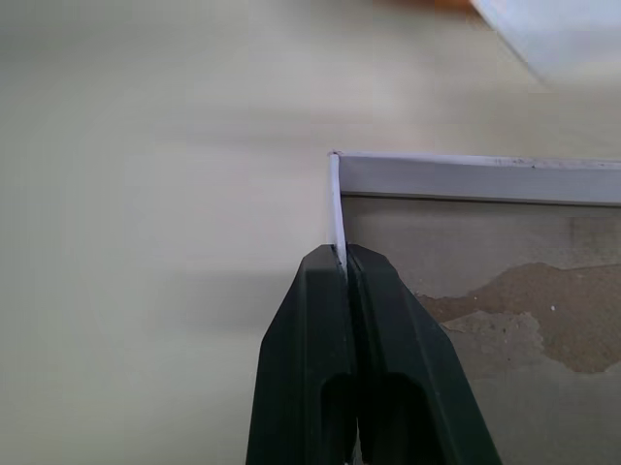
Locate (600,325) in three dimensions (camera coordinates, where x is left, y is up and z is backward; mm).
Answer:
(-85, -27, -109)

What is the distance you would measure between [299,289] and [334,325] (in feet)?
0.037

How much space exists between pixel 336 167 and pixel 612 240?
0.094m

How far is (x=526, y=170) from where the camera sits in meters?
0.113

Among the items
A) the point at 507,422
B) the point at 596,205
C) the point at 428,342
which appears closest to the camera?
the point at 428,342

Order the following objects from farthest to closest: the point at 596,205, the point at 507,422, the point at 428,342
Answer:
the point at 596,205 → the point at 507,422 → the point at 428,342

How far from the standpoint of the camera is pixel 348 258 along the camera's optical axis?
3.26 inches

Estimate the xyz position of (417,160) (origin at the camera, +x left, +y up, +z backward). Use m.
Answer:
(-0.033, 0.021, -0.113)

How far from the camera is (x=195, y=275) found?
11.6 cm

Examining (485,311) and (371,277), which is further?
(485,311)

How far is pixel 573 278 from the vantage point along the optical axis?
0.114m

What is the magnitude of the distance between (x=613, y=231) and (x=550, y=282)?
0.110 ft

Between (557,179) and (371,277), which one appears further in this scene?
(557,179)

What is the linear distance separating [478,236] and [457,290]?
0.064 ft

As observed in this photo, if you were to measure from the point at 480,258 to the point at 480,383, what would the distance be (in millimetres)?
36

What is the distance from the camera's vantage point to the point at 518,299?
0.355 feet

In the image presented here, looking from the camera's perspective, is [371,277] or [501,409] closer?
[371,277]

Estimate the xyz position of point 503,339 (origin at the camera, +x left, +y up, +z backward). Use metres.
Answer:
(-0.053, -0.029, -0.103)

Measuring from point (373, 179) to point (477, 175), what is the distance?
31 mm

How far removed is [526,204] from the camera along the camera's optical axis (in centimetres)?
12.5

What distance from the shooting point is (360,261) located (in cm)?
8.0

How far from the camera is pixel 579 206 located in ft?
0.413

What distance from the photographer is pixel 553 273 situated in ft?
0.373
